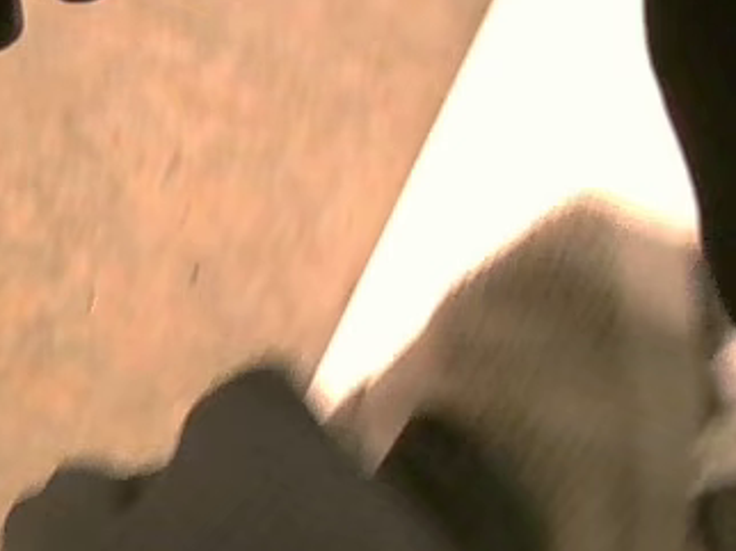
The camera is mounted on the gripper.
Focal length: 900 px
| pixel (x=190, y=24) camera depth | 0.55 metres. |
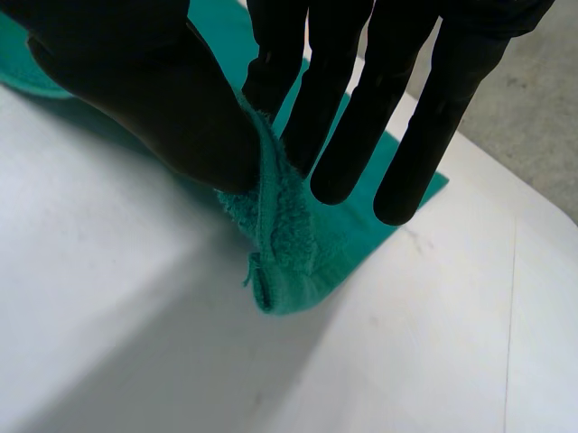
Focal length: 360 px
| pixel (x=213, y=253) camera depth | 0.21 metres. |
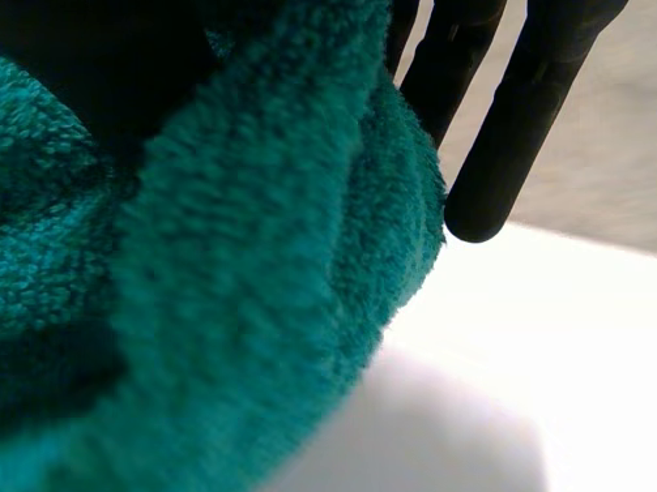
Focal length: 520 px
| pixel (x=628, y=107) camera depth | 0.51 metres. |
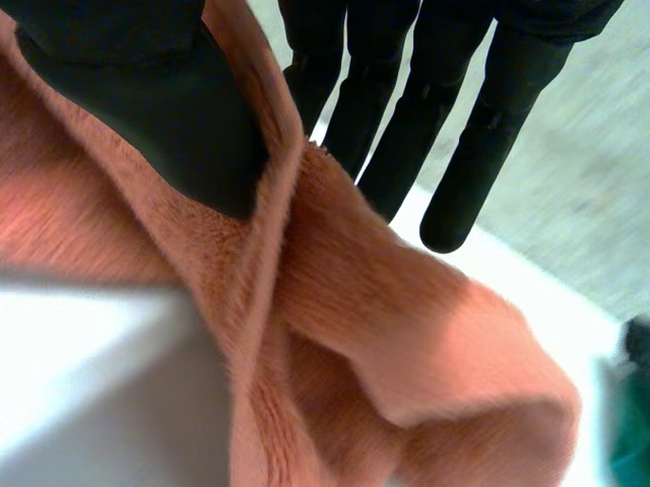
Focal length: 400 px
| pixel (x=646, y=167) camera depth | 0.50 metres. |
